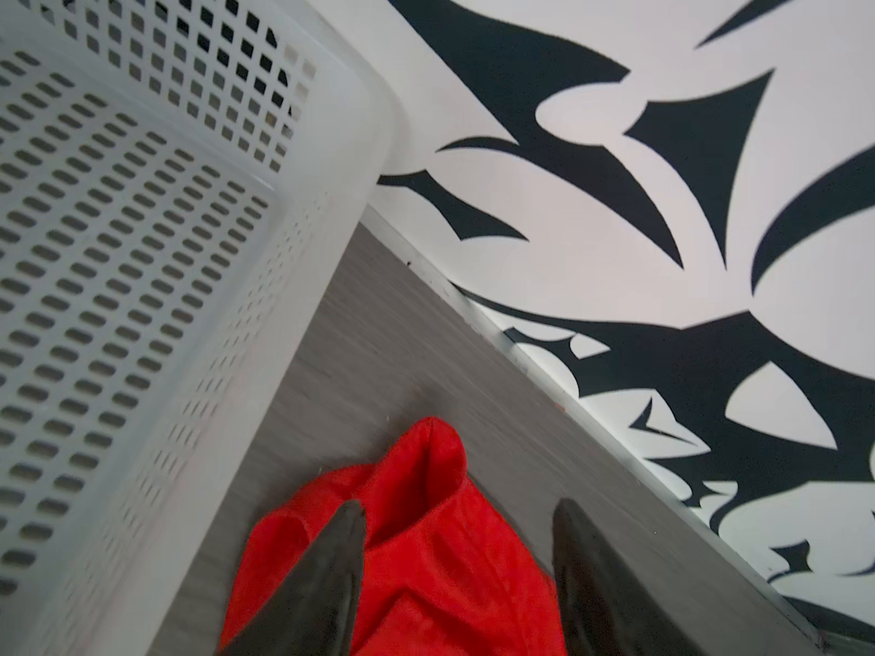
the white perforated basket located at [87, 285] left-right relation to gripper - left
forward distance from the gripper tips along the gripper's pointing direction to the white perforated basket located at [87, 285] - 116 mm
